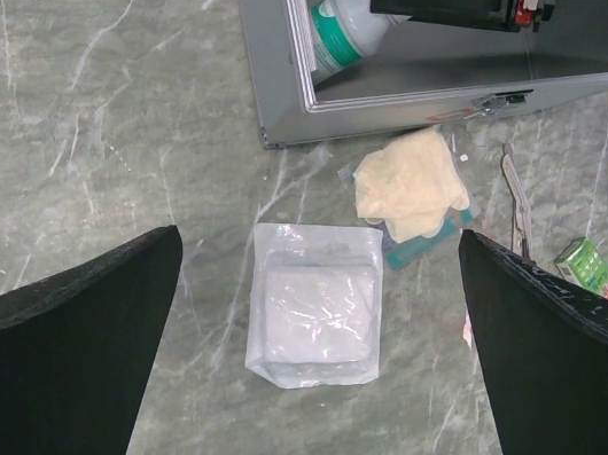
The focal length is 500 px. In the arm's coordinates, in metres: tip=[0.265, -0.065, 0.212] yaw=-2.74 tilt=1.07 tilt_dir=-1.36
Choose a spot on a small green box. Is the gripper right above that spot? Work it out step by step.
Small green box: at (584, 268)
Spot straight below the gripper: (228, 249)
Offset right in the image: about 0.291 m
Offset up in the image: about -0.010 m
Image right, in the arm's axes = (cos(yaw), sin(yaw)) = (cos(-2.74), sin(-2.74)) = (-0.920, -0.391)
Image up, in the arm's axes = (-sin(yaw), cos(yaw)) = (0.391, -0.920)
Move = offset right * image right + offset up * image up = 0.291 * (-0.920, -0.391) + (-0.010) * (0.391, -0.920) = (-0.272, -0.105) m
Target = tip + move = (0.265, -0.065) + (-0.272, -0.105) = (-0.007, -0.170) m
Distance to move = sqrt((-0.272)^2 + (-0.105)^2) = 0.292 m
Lined up (within 0.02 m)? 0.292 >= 0.02, so no
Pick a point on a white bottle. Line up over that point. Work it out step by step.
White bottle: at (351, 28)
Spot straight below the gripper: (228, 249)
Offset right in the image: about 0.055 m
Offset up in the image: about 0.131 m
Image right, in the arm's axes = (cos(yaw), sin(yaw)) = (cos(-2.74), sin(-2.74)) = (-0.920, -0.391)
Image up, in the arm's axes = (-sin(yaw), cos(yaw)) = (0.391, -0.920)
Move = offset right * image right + offset up * image up = 0.055 * (-0.920, -0.391) + 0.131 * (0.391, -0.920) = (0.001, -0.142) m
Target = tip + move = (0.265, -0.065) + (0.001, -0.142) = (0.266, -0.207) m
Distance to move = sqrt(0.001^2 + (-0.142)^2) = 0.142 m
Lined up before the move (within 0.02 m)? 0.142 >= 0.02, so no
